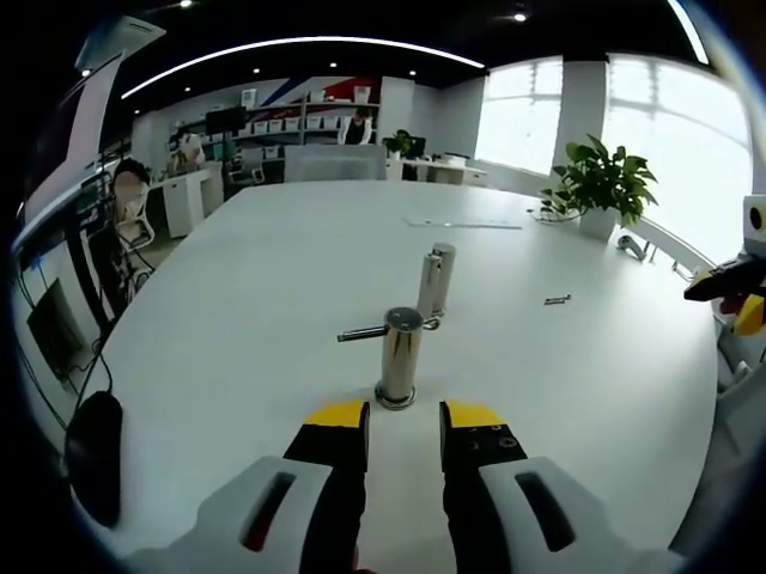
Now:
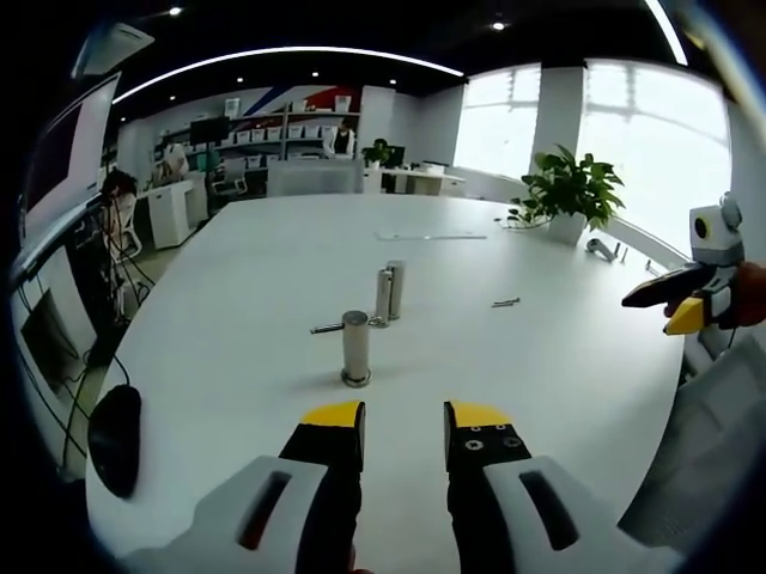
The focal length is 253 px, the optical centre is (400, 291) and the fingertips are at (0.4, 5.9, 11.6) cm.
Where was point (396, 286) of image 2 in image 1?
[443, 275]
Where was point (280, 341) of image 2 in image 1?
[293, 344]
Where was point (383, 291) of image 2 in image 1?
[429, 280]
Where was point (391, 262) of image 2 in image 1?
[438, 245]
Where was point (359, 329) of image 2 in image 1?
[410, 334]
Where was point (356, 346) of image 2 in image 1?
[401, 357]
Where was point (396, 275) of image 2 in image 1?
[445, 261]
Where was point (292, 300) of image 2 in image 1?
[310, 293]
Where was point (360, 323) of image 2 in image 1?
[412, 326]
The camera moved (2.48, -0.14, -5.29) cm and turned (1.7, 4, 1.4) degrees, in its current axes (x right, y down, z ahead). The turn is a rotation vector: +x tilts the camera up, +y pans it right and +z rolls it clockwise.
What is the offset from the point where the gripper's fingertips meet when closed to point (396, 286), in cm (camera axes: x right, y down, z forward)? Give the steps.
In image 1: (443, 275)
Lens distortion: small
Corrected for the turn = (443, 275) rotated by (-1.7, -4, -1.4) degrees = (425, 282)
Disparity in x = 425 − 396 = 29 px
Pixels from centre = 425 − 400 = 25 px
Depth = (focal length × move right − pixels from centre × move ahead) / disparity = (253 × 2.48 − 25 × (-5.29)) / 29 = (627.44 − (-132.25)) / 29 = 759.69 / 29 = 26.2 cm
Right of the camera = (x − centre x) × depth / focal length = (396 − 400) × 26.2 / 253 = -0.4 cm
Down from the camera = (y − centre y) × depth / focal length = (286 − 291) × 26.2 / 253 = -0.5 cm
Offset = (right, down, depth) − fingertips = (-0.4, -0.5, 26.2) − (0.4, 5.9, 11.6) = (-0.8, -6.4, 14.6) cm
Between the fingers? no
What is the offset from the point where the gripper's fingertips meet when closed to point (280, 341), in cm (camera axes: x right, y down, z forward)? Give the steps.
In image 1: (293, 344)
Lens distortion: too large to triangulate
Depth by eye ≈ 23.3 cm
Right of the camera ≈ -12.1 cm
Down from the camera ≈ 5.1 cm
Offset = (right, down, depth) − fingertips = (-12.1, 5.1, 23.3) − (0.4, 5.9, 11.6) = (-12.5, -0.8, 11.7) cm
Between the fingers? no
